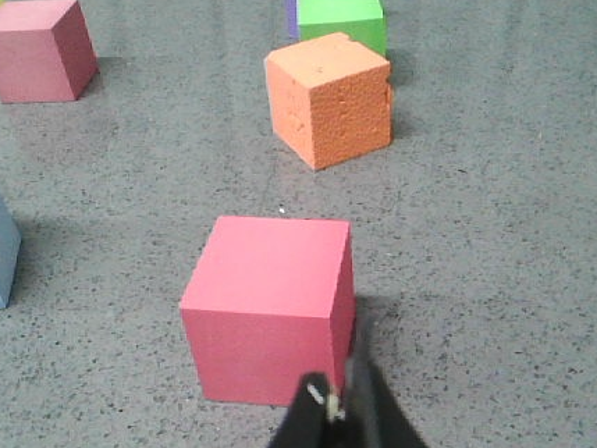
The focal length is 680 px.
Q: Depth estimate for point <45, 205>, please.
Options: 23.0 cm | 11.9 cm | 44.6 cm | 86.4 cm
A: 44.6 cm
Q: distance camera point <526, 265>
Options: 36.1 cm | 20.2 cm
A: 36.1 cm
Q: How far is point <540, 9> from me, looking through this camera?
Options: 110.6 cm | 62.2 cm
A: 62.2 cm
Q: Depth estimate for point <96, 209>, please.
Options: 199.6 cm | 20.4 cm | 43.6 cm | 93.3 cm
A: 43.6 cm
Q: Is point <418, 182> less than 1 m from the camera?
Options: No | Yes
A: Yes
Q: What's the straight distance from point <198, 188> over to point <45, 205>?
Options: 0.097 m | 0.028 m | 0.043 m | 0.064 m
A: 0.097 m
